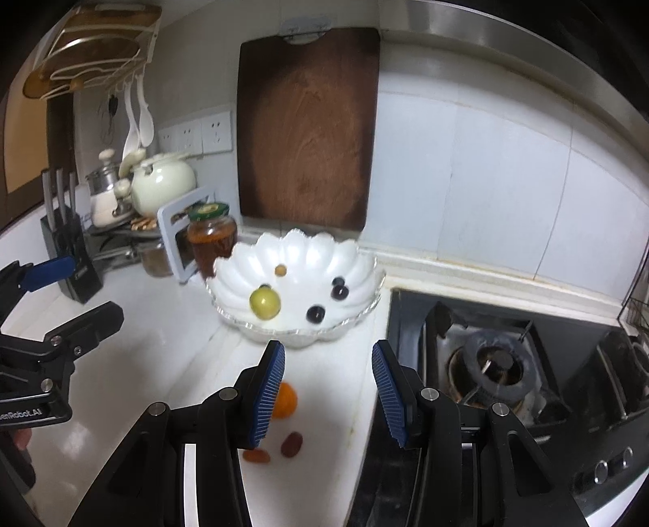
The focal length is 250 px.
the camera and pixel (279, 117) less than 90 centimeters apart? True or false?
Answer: true
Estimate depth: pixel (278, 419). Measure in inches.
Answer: 10.0 inches
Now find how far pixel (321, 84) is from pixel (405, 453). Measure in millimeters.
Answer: 542 millimeters
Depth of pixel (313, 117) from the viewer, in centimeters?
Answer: 37.0 centimeters
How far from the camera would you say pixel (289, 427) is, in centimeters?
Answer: 24.7 centimeters
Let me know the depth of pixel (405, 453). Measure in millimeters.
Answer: 214 millimeters
